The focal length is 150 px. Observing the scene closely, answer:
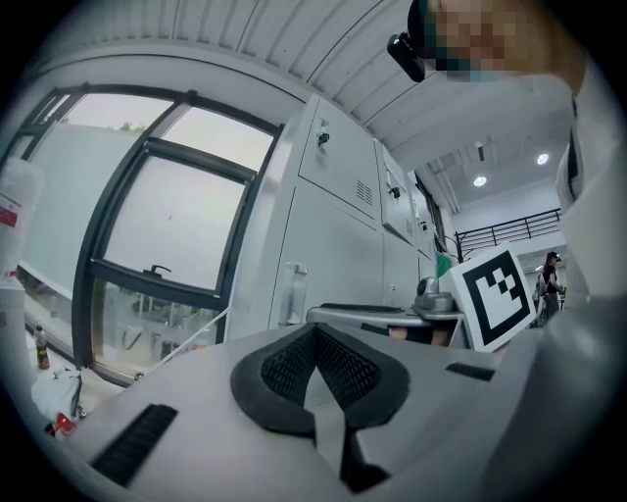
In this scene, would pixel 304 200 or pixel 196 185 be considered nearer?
pixel 304 200

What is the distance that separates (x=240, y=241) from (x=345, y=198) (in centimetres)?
74.4

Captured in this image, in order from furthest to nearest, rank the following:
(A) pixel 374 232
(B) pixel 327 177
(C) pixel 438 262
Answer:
(C) pixel 438 262
(A) pixel 374 232
(B) pixel 327 177

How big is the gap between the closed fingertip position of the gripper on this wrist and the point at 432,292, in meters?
0.10

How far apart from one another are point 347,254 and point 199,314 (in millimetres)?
903

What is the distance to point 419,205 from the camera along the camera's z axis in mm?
717

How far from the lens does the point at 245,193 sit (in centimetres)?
92.1

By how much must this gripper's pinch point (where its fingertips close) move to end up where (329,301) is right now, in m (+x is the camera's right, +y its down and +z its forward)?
(0.021, 0.046, 0.160)

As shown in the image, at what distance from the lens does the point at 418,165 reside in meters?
1.38

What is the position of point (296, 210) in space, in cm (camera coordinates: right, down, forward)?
(-3.4, -7.2, 26.7)

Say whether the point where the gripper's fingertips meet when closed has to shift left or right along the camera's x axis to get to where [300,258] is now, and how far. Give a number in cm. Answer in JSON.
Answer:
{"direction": "left", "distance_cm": 3.3}

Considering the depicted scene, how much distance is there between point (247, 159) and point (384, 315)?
1.30 m

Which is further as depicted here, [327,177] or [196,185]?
[196,185]

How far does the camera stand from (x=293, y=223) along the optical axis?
0.848ft

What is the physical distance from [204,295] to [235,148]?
1085 mm

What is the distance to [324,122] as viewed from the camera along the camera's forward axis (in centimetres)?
37.9

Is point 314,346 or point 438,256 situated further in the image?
point 438,256

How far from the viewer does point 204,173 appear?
2.586ft

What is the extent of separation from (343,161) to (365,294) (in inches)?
14.33

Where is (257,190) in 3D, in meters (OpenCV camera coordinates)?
(-0.402, -0.409, 0.959)

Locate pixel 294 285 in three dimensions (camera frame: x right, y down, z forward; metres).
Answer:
(-0.033, 0.061, 0.238)

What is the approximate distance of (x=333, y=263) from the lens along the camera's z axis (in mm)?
292

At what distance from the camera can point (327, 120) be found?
392 millimetres

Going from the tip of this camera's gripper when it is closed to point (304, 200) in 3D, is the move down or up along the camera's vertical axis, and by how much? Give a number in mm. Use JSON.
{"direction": "up", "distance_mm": 149}

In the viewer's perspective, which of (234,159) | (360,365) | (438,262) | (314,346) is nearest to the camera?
(360,365)

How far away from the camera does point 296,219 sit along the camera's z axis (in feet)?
0.86

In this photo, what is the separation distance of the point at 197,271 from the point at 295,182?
0.80m
